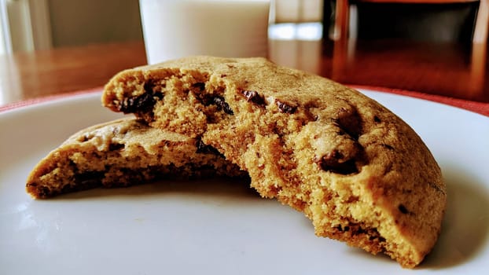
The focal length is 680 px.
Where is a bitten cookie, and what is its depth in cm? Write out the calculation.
Pixel: (300, 146)
Endpoints: (123, 71), (442, 214)
Span in the image = sqrt((442 - 123)^2 + (214 - 71)^2) = 350 px
Physical span: about 8.3 cm
Depth = focal length * physical span / span in the image = 680 * 8.3 / 350 = 16.1 cm
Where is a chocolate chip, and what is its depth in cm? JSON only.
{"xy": [337, 163], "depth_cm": 14.8}
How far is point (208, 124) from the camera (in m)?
0.18
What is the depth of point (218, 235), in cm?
15.9
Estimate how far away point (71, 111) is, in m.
0.22
